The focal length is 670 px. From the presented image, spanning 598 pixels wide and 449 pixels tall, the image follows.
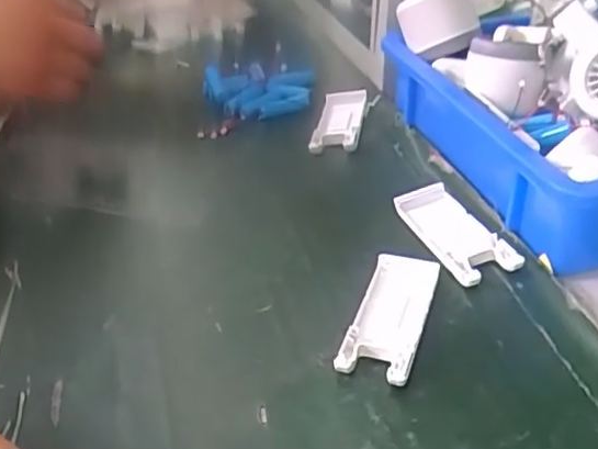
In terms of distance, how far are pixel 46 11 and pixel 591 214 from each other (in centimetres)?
42.1

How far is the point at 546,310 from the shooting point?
0.409m

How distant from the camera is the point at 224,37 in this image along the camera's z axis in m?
0.789

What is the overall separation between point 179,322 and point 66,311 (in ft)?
0.252

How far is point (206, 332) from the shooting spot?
1.332 feet

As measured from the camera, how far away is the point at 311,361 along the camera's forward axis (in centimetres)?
38.3

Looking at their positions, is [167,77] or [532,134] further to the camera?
[167,77]

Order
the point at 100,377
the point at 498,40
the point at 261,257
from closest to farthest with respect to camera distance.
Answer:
1. the point at 100,377
2. the point at 261,257
3. the point at 498,40

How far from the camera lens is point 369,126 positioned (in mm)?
620

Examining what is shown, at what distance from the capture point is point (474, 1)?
55.7cm

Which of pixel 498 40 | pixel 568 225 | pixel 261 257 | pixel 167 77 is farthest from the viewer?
pixel 167 77

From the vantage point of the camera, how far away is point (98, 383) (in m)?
0.372

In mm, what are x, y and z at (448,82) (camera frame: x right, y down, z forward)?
(117, -112, 541)

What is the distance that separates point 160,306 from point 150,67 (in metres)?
0.462

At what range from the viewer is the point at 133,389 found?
1.213ft

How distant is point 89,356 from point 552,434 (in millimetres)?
259

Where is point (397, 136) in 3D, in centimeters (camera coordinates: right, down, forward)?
(8.3, -7.4, 57.8)

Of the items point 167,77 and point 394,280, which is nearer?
point 394,280

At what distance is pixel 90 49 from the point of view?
0.556 m

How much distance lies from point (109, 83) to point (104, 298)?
0.503 m

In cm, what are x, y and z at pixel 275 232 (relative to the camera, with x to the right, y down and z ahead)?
(-1.8, 0.6, 49.6)

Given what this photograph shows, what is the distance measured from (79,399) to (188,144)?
1.031 ft
